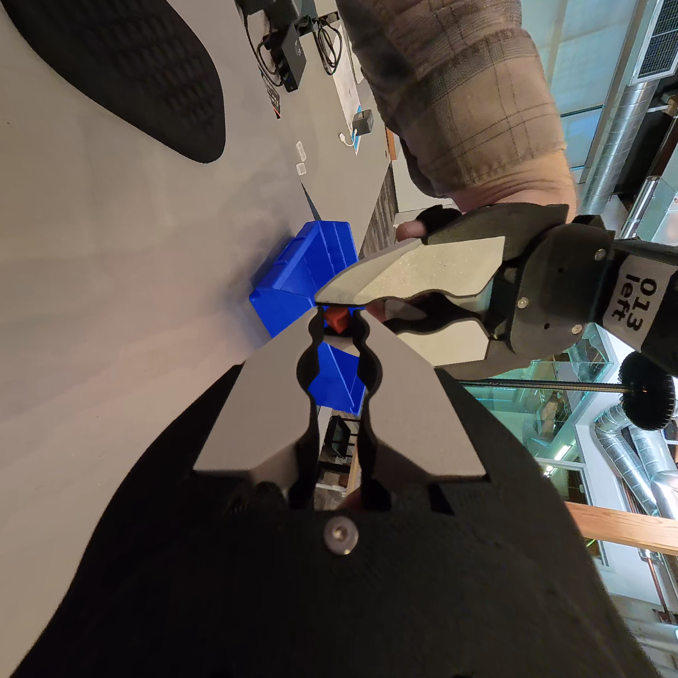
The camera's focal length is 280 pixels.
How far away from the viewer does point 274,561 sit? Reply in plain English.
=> The camera is separated from point 274,561 by 46 millimeters.
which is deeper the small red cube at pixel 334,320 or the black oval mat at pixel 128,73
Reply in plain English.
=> Of the small red cube at pixel 334,320 and the black oval mat at pixel 128,73, the camera is farther from the black oval mat.
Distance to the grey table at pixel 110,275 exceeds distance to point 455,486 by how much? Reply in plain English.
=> Compared with point 455,486, the grey table at pixel 110,275 is farther from the lens by 178 millimeters.
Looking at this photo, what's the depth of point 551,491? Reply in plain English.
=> Relative to the camera, point 551,491 sits at a depth of 60 millimeters.
